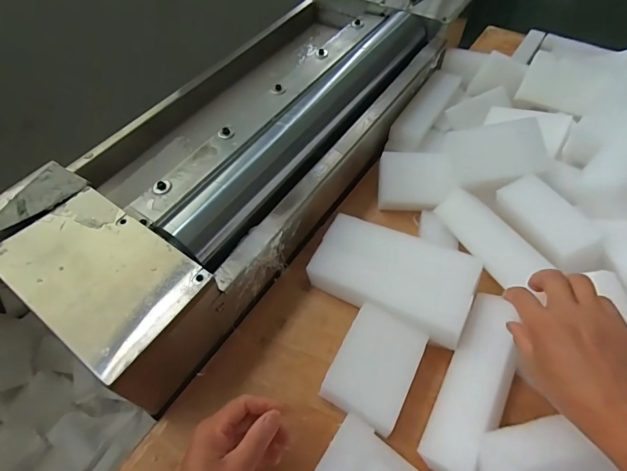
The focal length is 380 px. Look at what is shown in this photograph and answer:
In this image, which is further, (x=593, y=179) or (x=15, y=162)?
(x=15, y=162)

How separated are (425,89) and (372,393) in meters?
0.523

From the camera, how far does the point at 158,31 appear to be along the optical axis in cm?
136.1

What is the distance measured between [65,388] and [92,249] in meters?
0.650

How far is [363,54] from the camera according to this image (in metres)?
0.632

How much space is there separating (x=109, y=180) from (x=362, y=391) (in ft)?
1.444

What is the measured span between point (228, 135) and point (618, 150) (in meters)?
0.492

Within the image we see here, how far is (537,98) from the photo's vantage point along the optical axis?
25.71 inches

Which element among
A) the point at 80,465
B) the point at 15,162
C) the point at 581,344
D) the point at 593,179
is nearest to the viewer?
the point at 581,344

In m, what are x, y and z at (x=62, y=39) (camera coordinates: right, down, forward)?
(-0.677, -0.528, 0.935)

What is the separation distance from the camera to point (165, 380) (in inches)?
16.02

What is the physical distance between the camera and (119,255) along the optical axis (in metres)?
0.390

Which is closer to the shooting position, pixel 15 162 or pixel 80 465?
pixel 80 465

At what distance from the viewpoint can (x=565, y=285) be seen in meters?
0.349

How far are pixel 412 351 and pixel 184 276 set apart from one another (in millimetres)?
266

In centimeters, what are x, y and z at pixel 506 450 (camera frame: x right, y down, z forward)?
(16.9, 18.9, 36.3)

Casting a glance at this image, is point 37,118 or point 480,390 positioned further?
point 37,118

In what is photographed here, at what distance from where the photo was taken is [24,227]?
1.319 ft

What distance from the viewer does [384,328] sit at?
1.486ft

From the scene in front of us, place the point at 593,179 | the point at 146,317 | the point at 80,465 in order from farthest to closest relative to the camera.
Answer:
the point at 80,465, the point at 593,179, the point at 146,317

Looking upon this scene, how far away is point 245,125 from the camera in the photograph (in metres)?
0.536

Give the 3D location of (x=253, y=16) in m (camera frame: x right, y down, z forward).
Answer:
(-0.259, -0.945, 1.545)

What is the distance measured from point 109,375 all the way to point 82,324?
6.3 cm
